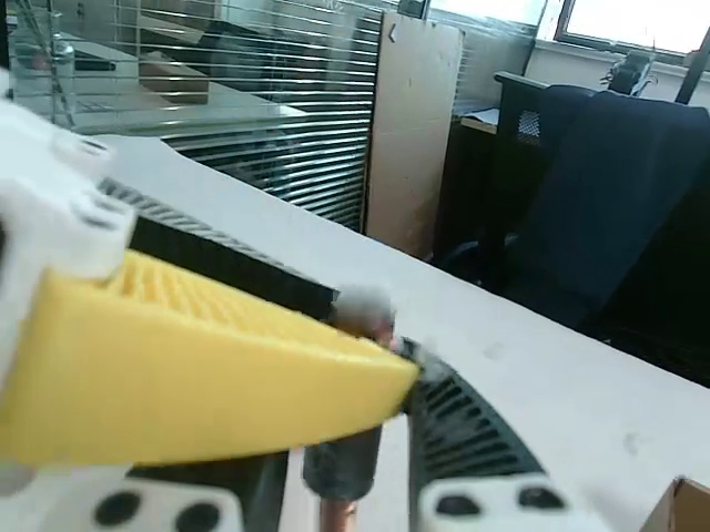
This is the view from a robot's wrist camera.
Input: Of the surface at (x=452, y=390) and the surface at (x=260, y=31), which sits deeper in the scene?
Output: The surface at (x=260, y=31)
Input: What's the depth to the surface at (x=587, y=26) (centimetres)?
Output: 262.5 cm
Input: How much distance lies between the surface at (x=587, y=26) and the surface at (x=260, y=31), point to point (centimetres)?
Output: 212.2 cm
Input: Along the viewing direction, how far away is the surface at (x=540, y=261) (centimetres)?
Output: 62.2 cm
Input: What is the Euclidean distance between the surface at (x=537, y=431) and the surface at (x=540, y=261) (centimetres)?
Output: 32.4 cm
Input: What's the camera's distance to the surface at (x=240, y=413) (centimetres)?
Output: 7.6 cm
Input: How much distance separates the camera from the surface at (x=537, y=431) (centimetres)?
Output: 33.8 cm
